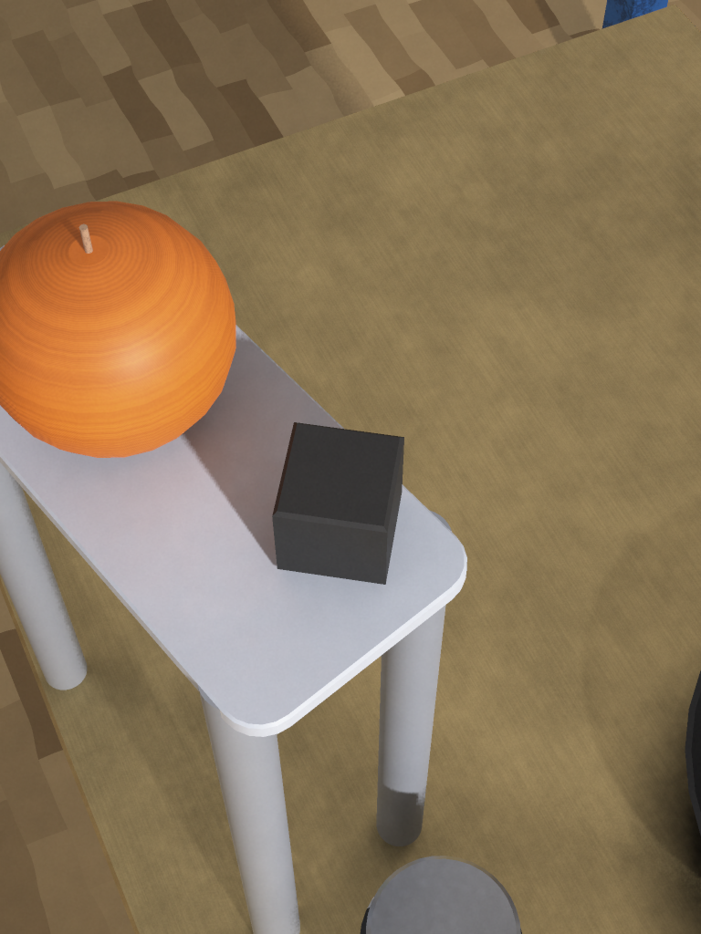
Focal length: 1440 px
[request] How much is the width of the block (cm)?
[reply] 3.9 cm
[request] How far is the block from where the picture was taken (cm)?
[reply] 43.5 cm
